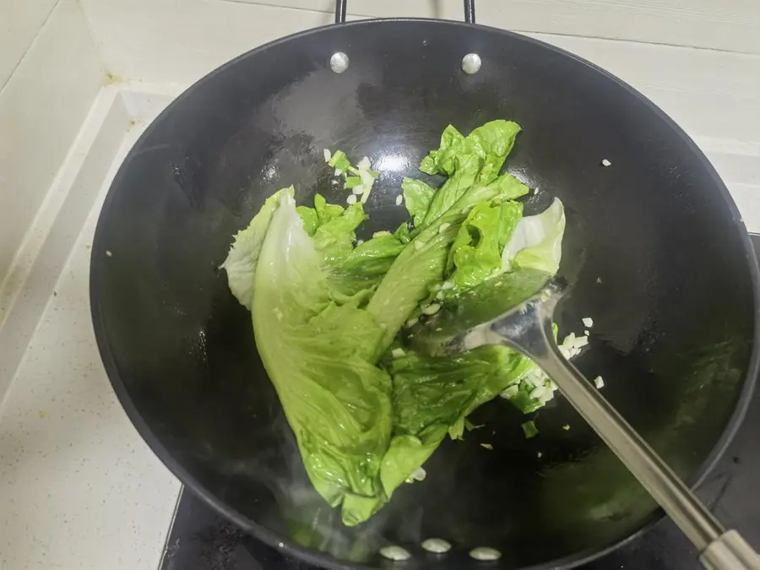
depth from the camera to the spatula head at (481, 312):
486 mm
